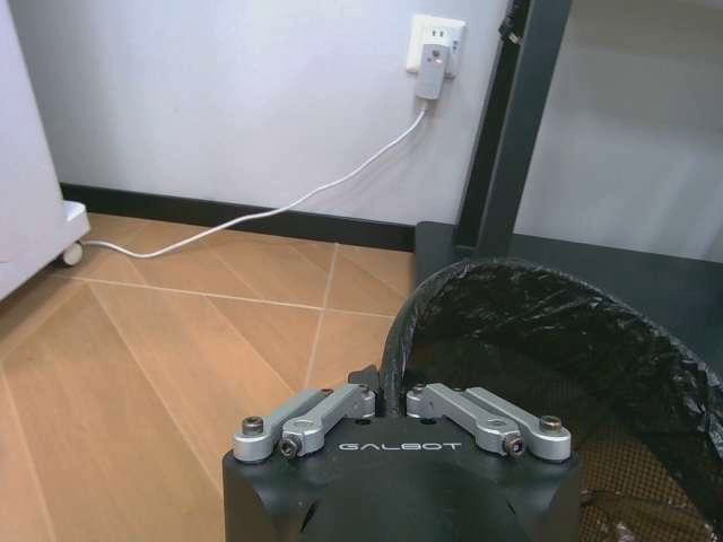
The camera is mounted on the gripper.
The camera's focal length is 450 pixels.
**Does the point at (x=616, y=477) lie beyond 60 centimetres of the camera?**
No

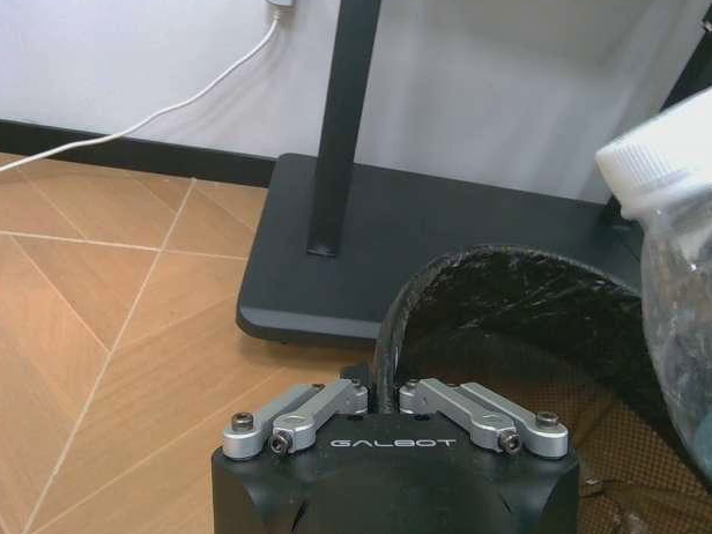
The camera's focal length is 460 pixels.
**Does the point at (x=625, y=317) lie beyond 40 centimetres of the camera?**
No

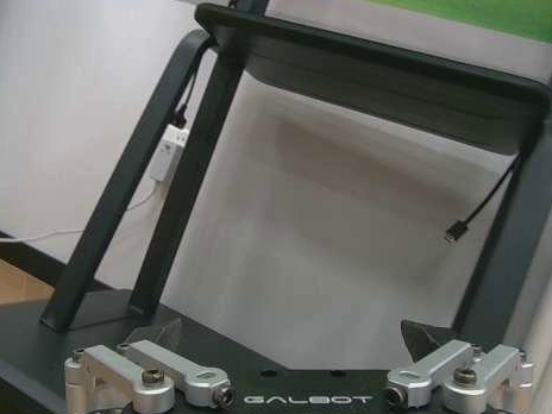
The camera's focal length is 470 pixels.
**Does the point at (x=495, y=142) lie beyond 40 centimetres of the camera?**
Yes

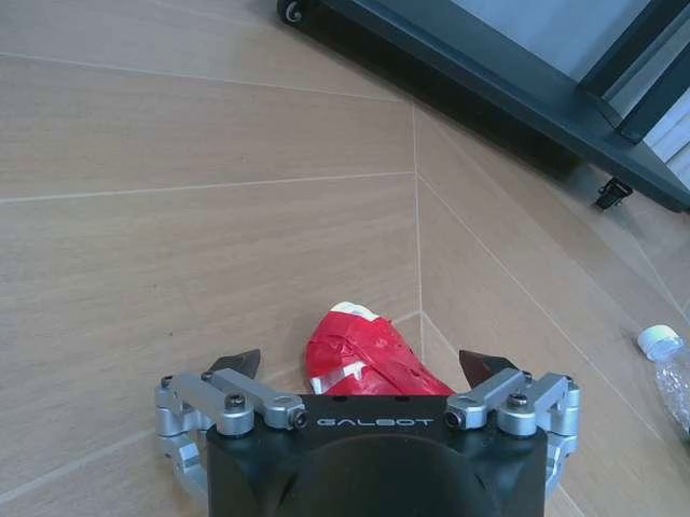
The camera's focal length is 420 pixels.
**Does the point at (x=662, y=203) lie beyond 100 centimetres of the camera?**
No

